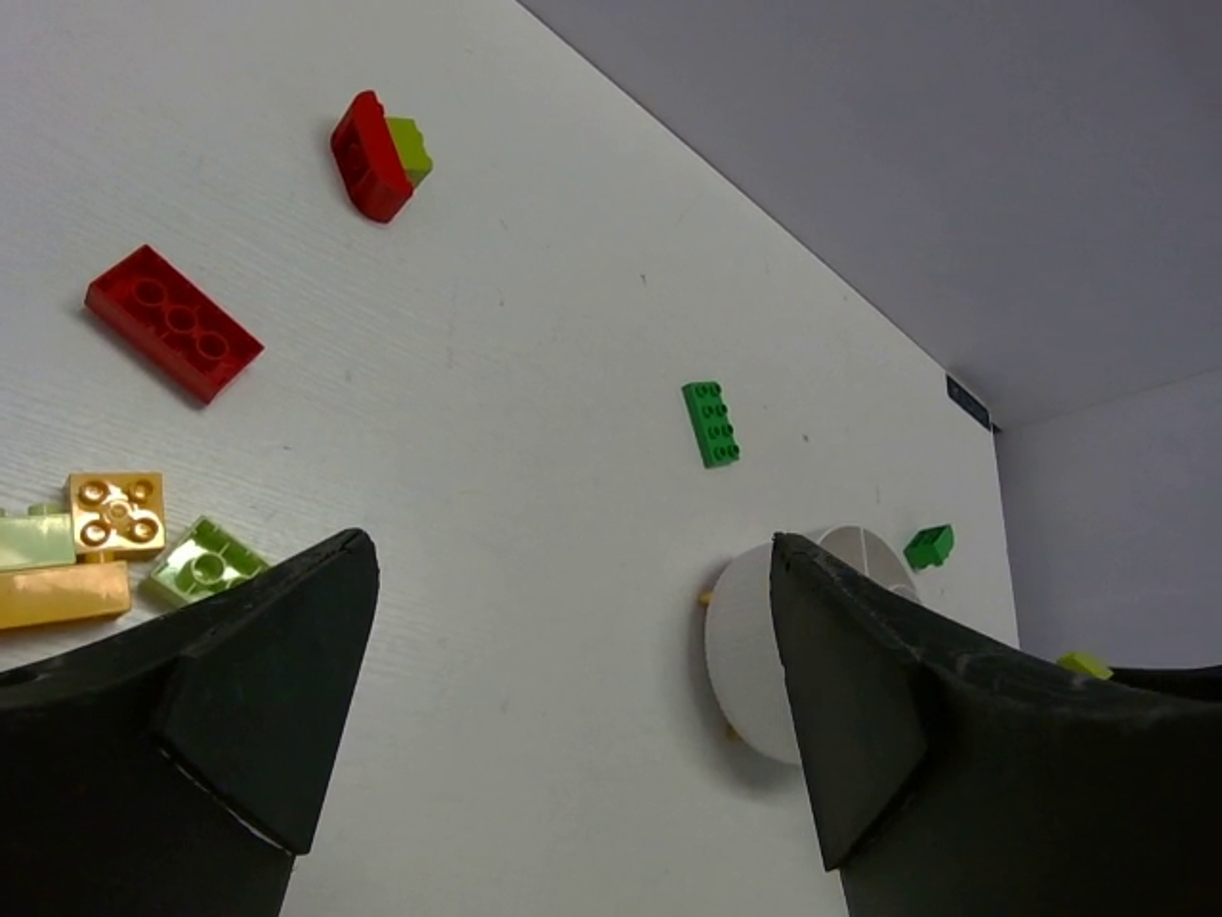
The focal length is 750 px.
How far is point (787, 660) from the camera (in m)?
0.135
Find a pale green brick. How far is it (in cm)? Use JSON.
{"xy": [207, 560], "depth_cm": 30.7}
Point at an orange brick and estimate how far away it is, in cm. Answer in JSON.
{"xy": [58, 595], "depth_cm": 26.4}
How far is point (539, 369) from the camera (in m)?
0.474
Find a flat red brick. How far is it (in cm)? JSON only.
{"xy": [172, 321], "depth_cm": 32.7}
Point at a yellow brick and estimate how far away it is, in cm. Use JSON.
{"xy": [117, 512], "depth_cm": 28.9}
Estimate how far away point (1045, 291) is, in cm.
75.6
